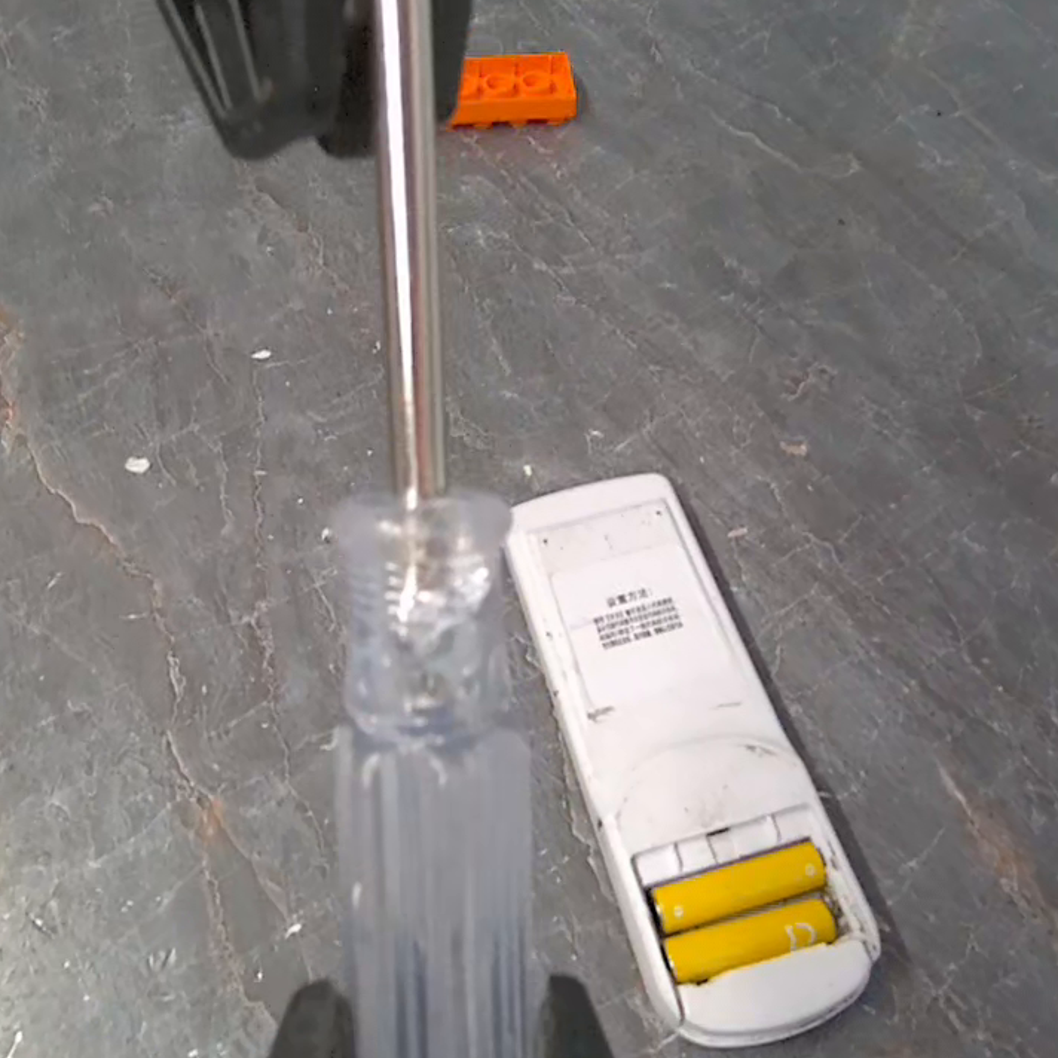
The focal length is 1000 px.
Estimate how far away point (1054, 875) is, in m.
0.259
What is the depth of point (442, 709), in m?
0.087
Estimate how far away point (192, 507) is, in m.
0.329
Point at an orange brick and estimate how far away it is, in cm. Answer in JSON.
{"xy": [514, 88], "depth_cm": 43.5}
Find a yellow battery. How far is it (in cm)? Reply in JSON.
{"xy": [761, 936], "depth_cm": 24.1}
